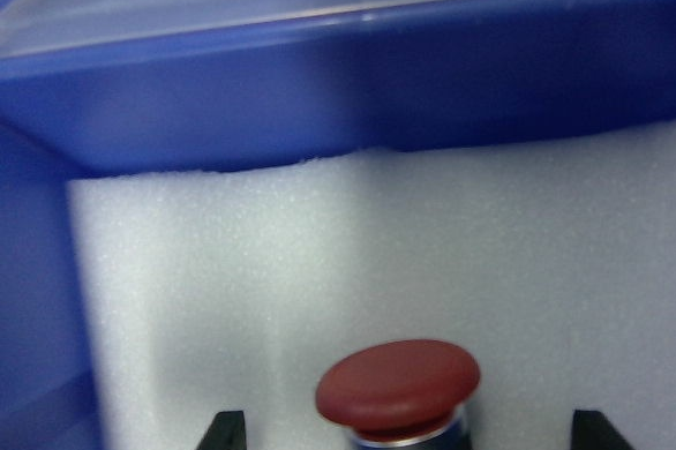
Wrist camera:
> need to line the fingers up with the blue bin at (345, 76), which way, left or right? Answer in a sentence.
In the photo, the blue bin at (345, 76) is found to the left of the gripper.
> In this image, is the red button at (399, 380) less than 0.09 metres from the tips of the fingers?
Yes.
